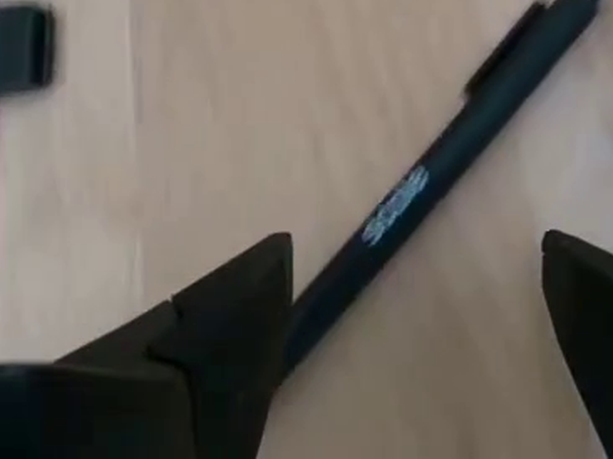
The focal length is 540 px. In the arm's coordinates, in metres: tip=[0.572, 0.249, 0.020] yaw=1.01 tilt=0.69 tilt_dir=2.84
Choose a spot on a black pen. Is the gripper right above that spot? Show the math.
Black pen: at (449, 156)
Going straight down, the gripper lands at: (423, 256)
Error right in the image ≈ 0.007 m
Error up in the image ≈ 0.021 m
Image right, in the arm's axes = (cos(yaw), sin(yaw)) = (cos(1.01), sin(1.01)) = (0.532, 0.847)
Image up, in the arm's axes = (-sin(yaw), cos(yaw)) = (-0.847, 0.532)
Move = error right × image right + error up × image up = 0.007 × (0.532, 0.847) + 0.021 × (-0.847, 0.532) = (-0.014, 0.017) m
Goal = tip + move = (0.572, 0.249) + (-0.014, 0.017) = (0.558, 0.266) m
Distance to move = √((-0.014)² + 0.017²) = 0.022 m
Lined up (within 0.02 m)? 0.022 ≥ 0.02, so no
